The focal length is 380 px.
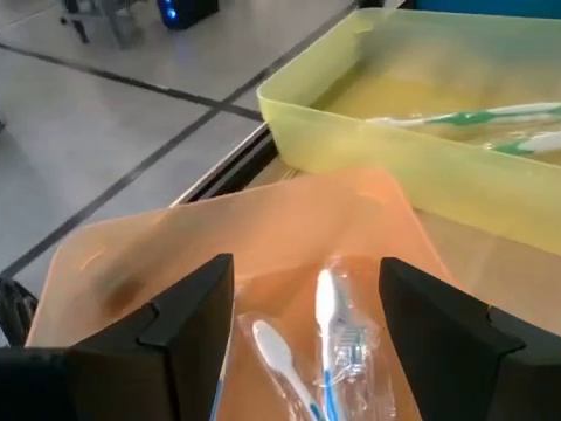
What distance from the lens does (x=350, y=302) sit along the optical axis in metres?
0.18

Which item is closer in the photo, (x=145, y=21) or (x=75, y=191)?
(x=75, y=191)

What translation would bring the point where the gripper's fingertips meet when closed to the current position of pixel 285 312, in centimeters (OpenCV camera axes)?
(-0.5, 4.1, 11.5)

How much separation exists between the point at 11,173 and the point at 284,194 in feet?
7.57

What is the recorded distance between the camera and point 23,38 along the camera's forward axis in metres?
3.61

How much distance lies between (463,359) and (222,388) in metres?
0.15

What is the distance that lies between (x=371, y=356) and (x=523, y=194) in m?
0.13

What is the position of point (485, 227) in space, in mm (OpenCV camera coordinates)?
(133, 11, 245)

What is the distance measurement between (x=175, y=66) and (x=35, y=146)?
3.491 feet

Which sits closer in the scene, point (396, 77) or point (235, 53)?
point (396, 77)

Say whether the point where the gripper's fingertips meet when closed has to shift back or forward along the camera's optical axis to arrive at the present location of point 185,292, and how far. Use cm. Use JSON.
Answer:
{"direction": "back", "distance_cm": 3.0}

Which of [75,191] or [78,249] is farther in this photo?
[75,191]

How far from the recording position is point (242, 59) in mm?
2568

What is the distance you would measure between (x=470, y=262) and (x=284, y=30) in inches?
114.25

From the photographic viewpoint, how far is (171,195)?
5.484 feet

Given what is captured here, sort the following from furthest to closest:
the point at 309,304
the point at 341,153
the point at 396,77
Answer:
the point at 396,77 → the point at 341,153 → the point at 309,304

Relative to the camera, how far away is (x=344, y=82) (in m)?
0.39

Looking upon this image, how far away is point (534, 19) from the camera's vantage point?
1.000 feet

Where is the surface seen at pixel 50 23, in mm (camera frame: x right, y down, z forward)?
(-2337, -1896, 3788)

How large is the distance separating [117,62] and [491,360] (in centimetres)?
326.7

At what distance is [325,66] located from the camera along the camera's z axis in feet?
1.19

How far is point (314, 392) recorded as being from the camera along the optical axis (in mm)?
174

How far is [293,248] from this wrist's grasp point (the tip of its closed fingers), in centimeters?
13.4

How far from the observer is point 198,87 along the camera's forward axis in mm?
2373

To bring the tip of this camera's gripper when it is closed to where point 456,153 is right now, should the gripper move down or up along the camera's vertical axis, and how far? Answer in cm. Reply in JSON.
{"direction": "up", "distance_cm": 5.3}

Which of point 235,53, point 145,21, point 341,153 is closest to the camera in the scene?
point 341,153

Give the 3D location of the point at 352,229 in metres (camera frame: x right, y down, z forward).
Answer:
(0.044, 0.012, 0.232)
